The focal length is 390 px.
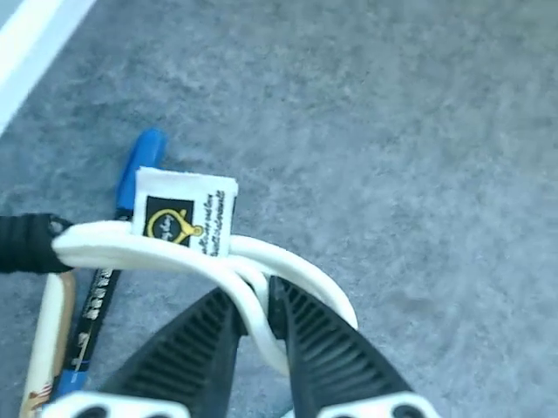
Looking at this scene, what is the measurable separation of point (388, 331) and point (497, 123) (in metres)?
0.131

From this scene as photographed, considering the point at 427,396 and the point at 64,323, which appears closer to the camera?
the point at 64,323

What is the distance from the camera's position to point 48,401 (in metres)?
0.174

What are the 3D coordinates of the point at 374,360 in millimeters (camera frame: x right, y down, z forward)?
(19, 34, 87)

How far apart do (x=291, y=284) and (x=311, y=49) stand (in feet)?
0.473

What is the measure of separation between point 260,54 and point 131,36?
0.216 feet

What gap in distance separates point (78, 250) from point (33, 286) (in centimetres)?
10.2

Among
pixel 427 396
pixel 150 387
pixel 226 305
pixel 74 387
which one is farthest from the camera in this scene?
pixel 427 396

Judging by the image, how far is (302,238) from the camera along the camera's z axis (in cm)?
20.1

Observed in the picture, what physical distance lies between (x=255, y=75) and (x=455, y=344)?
176mm

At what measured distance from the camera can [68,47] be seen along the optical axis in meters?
0.196

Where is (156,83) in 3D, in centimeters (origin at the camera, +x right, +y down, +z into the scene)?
(-6.7, -6.4, 20.0)

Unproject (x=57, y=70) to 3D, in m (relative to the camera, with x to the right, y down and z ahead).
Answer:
(-0.114, -0.069, 0.195)

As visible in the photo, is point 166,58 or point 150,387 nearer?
point 150,387

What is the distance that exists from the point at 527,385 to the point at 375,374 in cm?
17.5

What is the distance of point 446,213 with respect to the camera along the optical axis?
21.3 centimetres

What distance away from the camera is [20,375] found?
0.179m

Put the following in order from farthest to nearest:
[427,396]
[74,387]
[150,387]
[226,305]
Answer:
[427,396] > [74,387] > [226,305] > [150,387]

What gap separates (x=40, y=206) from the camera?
7.37 inches

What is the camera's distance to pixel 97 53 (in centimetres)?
19.8

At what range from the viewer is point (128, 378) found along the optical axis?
8.1 centimetres

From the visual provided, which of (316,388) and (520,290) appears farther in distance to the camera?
(520,290)

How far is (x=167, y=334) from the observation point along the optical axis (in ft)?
0.311
